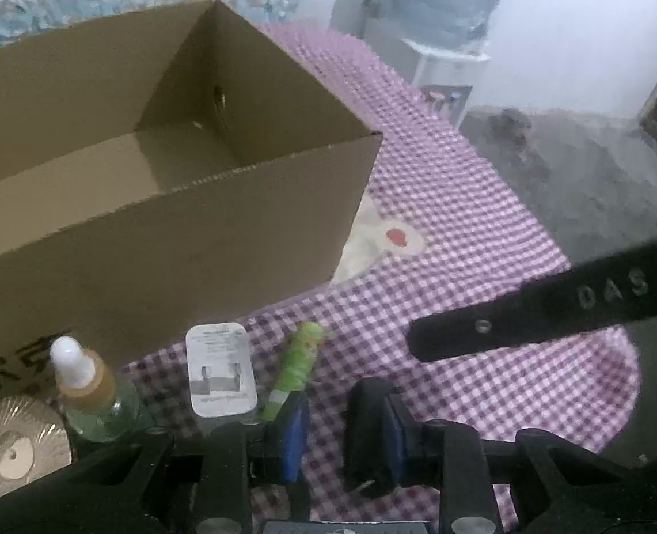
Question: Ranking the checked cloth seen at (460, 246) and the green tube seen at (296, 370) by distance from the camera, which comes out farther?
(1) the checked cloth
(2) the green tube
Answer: 1

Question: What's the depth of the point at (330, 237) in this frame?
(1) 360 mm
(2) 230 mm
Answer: 2

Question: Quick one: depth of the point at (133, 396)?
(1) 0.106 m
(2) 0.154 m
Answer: 2

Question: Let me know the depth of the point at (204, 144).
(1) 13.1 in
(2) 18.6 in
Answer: 1

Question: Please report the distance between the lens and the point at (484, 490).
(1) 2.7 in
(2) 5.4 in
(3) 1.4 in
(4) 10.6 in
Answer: 1

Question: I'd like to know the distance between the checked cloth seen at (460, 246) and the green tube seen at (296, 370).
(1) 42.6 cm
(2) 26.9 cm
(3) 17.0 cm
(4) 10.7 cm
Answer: 3

